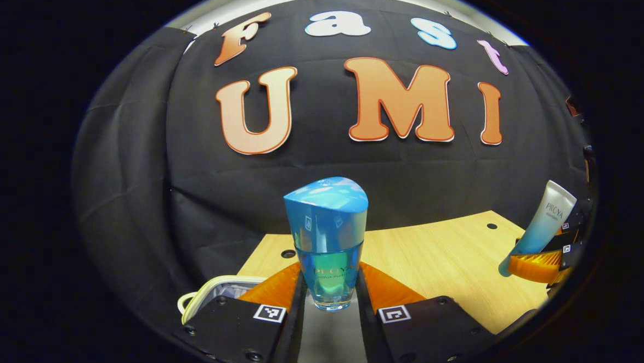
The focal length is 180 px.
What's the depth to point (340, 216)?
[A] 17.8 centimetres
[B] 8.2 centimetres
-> B
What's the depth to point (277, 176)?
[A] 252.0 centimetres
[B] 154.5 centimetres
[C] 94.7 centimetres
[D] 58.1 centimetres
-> D
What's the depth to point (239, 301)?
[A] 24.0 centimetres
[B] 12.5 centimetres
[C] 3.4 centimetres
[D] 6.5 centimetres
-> D
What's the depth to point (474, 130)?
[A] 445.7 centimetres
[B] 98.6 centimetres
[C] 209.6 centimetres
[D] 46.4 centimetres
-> D
